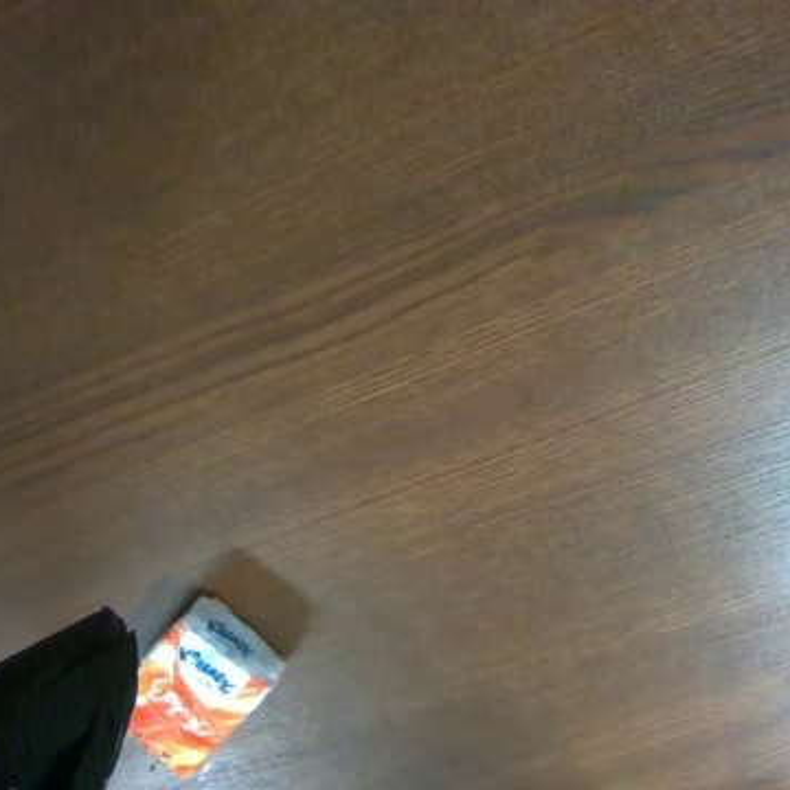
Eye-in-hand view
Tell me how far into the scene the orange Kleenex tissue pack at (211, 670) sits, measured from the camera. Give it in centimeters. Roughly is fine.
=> 33 cm
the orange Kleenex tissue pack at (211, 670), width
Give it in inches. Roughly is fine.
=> 2 in
